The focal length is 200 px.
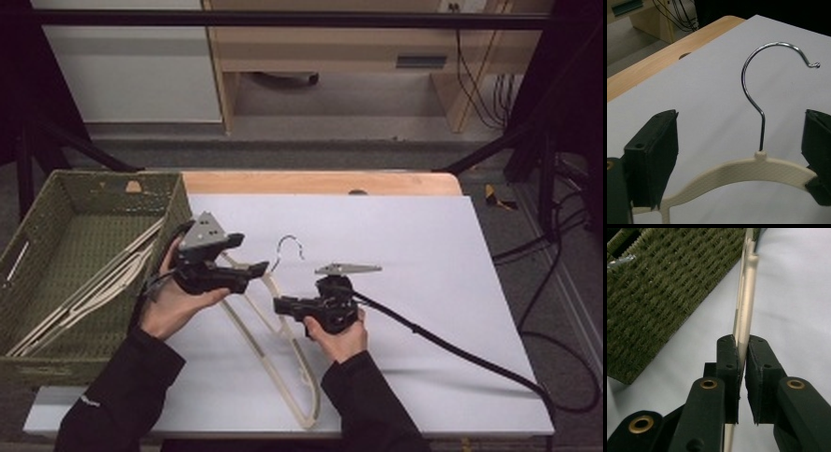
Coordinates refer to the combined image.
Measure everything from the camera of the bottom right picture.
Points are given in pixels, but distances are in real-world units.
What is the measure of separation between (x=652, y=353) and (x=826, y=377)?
9.09 inches

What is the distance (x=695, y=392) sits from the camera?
0.224ft

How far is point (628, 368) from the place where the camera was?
287mm

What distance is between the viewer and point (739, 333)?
0.095 meters

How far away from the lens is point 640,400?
0.870 feet

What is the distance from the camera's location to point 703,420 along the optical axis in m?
0.055

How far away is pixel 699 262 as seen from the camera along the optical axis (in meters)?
0.290

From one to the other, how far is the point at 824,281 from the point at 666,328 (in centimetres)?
21.0

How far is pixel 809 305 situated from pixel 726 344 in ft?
0.426

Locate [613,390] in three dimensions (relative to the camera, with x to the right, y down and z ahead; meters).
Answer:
(-0.161, 0.078, 0.314)

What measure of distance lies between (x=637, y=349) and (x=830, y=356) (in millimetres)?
237

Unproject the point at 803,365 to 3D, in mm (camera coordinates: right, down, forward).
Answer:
(70, 21, 167)

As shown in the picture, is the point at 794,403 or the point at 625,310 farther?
the point at 625,310

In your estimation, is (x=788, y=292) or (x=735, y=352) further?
(x=788, y=292)

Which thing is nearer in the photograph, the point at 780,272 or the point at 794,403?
the point at 794,403

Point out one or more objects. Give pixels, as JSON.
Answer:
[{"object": "hanger", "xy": [743, 298]}]

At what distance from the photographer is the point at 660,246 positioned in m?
0.254

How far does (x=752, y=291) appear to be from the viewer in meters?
0.085
